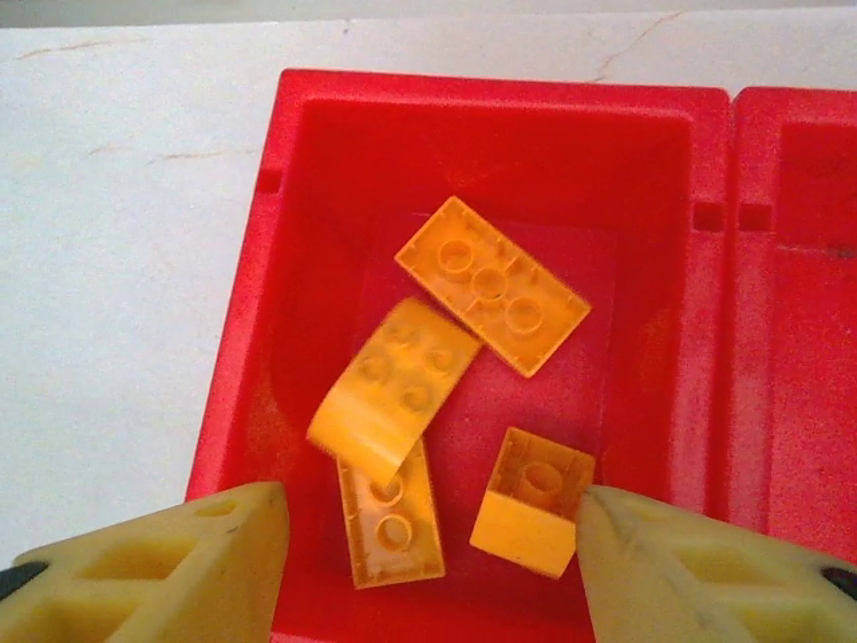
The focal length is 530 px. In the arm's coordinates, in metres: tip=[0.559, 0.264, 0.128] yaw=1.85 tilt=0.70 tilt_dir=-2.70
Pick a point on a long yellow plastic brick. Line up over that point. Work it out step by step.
Long yellow plastic brick: at (391, 523)
Going straight down, the gripper lands at: (468, 474)
Offset right in the picture ~ -0.024 m
Offset up in the picture ~ -0.015 m
Picture right, in the arm's axes = (cos(yaw), sin(yaw)) = (cos(1.85), sin(1.85)) = (-0.276, 0.961)
Picture up, in the arm's axes = (-sin(yaw), cos(yaw)) = (-0.961, -0.276)
Move = offset right * picture right + offset up * picture up = -0.024 * (-0.276, 0.961) + (-0.015) * (-0.961, -0.276) = (0.021, -0.019) m
Target = tip + move = (0.559, 0.264) + (0.021, -0.019) = (0.580, 0.245) m
Distance to move = sqrt(0.021**2 + (-0.019)**2) = 0.028 m
Lined up already (within 0.02 m)? 0.028 >= 0.02, so no
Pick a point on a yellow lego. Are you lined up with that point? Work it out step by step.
Yellow lego: at (462, 260)
Going straight down, the gripper lands at: (468, 474)
Offset right in the picture ~ 0.000 m
Offset up in the picture ~ 0.073 m
Picture right, in the arm's axes = (cos(yaw), sin(yaw)) = (cos(1.85), sin(1.85)) = (-0.276, 0.961)
Picture up, in the arm's axes = (-sin(yaw), cos(yaw)) = (-0.961, -0.276)
Move = offset right * picture right + offset up * picture up = 0.000 * (-0.276, 0.961) + 0.073 * (-0.961, -0.276) = (-0.070, -0.020) m
Target = tip + move = (0.559, 0.264) + (-0.070, -0.020) = (0.489, 0.244) m
Distance to move = sqrt((-0.070)**2 + (-0.020)**2) = 0.073 m
Lined up (within 0.02 m)? 0.073 >= 0.02, so no
